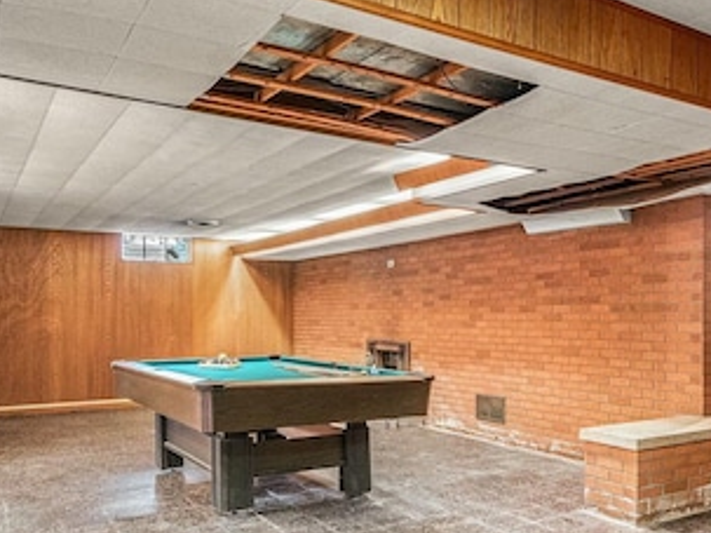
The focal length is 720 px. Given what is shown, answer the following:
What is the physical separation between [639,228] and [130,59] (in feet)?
14.1

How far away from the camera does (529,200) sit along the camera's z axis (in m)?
5.91

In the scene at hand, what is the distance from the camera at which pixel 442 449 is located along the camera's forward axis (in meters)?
7.15

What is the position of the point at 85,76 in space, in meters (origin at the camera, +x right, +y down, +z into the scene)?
(-1.04, -0.75, 3.26)

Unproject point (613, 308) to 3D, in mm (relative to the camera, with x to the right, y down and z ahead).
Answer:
(2277, 367, 6029)

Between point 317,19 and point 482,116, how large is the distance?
4.18 feet

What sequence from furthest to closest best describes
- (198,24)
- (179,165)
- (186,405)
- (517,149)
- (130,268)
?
(130,268) > (179,165) > (186,405) > (517,149) > (198,24)

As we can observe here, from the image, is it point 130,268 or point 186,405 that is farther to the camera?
point 130,268

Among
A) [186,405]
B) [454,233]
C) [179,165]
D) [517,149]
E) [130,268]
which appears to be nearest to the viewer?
[517,149]

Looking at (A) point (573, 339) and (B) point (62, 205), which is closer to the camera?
(A) point (573, 339)

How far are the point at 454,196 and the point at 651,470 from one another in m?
2.67

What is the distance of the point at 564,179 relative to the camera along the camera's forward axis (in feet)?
16.2

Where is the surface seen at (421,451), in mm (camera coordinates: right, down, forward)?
(669, 1842, 7060)

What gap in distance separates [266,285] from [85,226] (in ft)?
9.63

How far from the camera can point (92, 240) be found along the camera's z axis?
1126 cm

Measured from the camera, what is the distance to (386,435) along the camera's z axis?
26.7 feet

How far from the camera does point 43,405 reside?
1071 centimetres

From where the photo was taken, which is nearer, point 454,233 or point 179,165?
point 179,165

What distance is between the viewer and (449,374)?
843cm

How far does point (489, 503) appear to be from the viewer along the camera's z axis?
16.2ft

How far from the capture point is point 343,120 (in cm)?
403

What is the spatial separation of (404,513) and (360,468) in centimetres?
62

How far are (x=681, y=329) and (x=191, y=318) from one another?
8.20m
